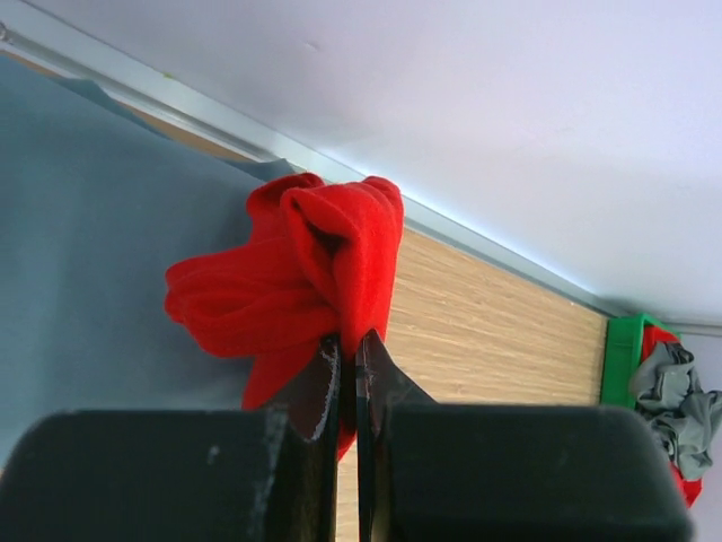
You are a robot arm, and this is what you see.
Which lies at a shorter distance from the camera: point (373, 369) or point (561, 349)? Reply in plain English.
It looks like point (373, 369) is nearer.

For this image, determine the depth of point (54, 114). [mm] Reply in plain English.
I'd estimate 252 millimeters.

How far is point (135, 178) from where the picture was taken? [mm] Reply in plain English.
It's roughly 278 millimeters from the lens.

